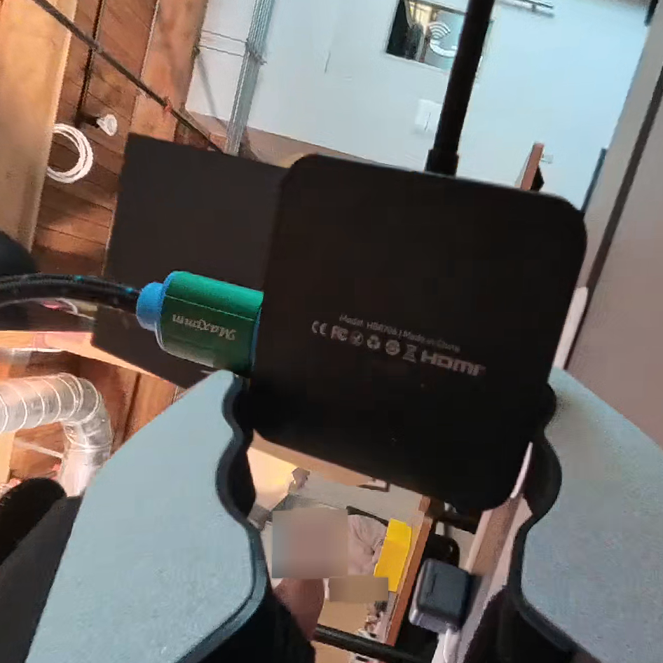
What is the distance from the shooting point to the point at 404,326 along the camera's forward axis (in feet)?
0.359

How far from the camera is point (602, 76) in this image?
179.08 inches

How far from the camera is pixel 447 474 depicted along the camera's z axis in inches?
4.26

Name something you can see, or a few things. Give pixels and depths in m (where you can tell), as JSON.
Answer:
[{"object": "black HDMI switch", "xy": [418, 324], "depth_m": 0.108}, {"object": "green HDMI plug", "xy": [207, 320], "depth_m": 0.132}, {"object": "smooth black cable", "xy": [469, 33]}]

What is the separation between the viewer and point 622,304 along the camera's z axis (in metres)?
0.411

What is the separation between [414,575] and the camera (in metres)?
1.769

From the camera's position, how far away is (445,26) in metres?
4.828
